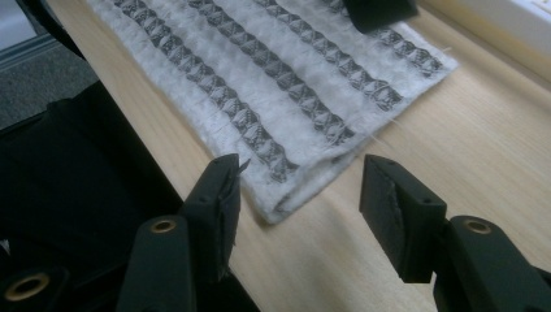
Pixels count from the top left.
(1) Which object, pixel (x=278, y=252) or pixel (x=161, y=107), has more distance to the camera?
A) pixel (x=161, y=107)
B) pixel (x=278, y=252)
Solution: A) pixel (x=161, y=107)
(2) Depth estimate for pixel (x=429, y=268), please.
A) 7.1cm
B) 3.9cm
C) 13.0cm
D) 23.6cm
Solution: A) 7.1cm
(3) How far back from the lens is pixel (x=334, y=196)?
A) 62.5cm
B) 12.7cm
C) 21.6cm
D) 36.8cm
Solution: B) 12.7cm
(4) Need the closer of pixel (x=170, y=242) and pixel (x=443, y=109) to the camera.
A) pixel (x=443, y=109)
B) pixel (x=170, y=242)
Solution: B) pixel (x=170, y=242)
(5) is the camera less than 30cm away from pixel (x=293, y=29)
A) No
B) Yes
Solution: B) Yes
